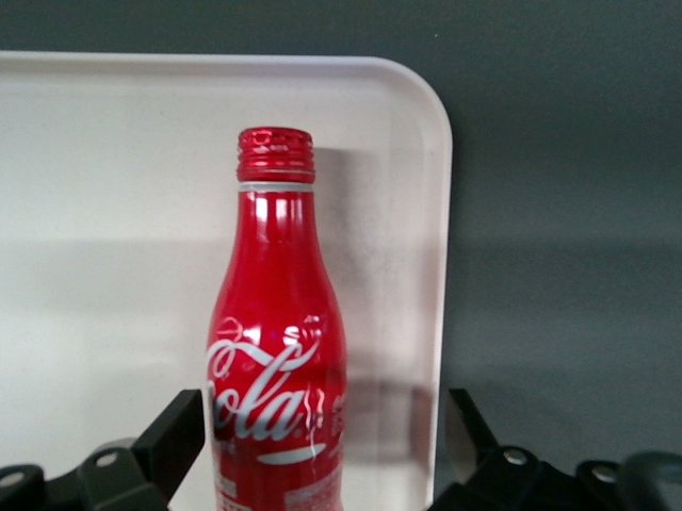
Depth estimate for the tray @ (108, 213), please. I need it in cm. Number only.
18.8
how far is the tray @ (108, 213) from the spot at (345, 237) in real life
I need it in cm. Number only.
11.0
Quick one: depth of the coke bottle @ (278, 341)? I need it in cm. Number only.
13.3
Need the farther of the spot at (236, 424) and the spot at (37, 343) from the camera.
spot at (37, 343)
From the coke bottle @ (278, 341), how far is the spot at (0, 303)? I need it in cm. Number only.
15.3
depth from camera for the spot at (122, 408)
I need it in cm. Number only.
19.4
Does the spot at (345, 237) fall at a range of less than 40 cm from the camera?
Yes.
